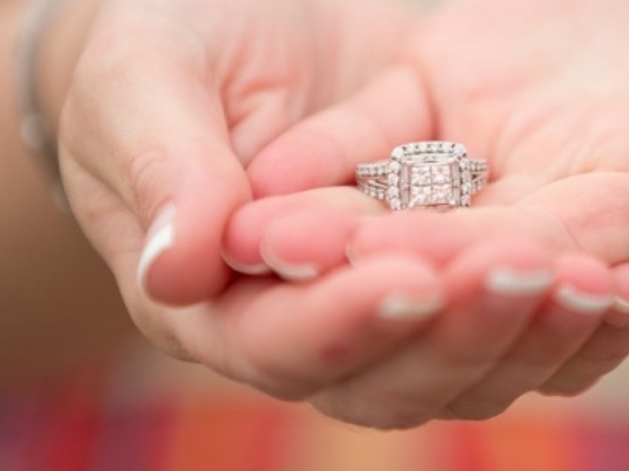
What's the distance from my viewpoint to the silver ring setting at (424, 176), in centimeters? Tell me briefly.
The silver ring setting at (424, 176) lies at roughly 23.9 centimeters from the camera.
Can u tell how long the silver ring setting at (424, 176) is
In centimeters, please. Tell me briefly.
In real life, the silver ring setting at (424, 176) is about 2.0 centimeters long.
